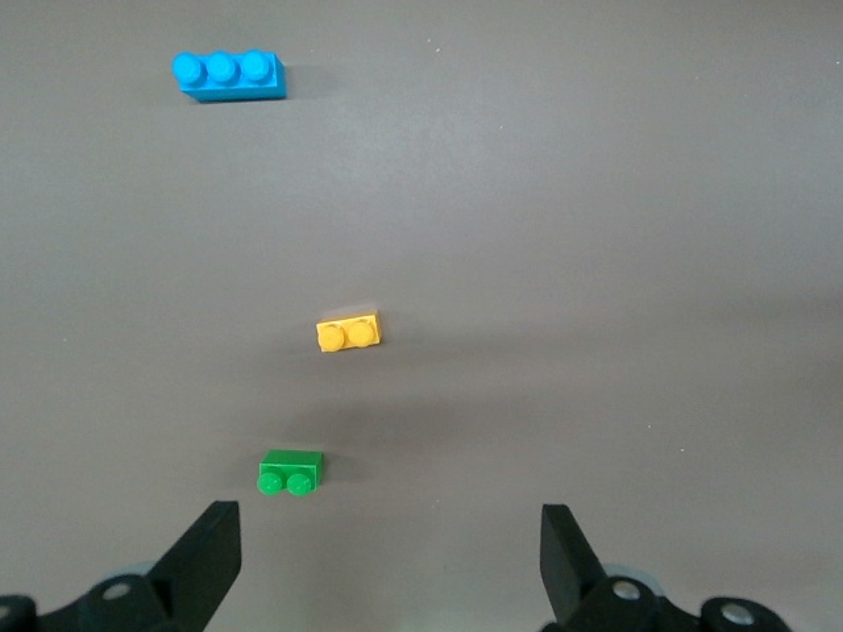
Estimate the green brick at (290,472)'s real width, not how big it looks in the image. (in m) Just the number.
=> 0.068
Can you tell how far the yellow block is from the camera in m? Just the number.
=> 0.530
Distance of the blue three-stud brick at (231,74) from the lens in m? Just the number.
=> 0.478
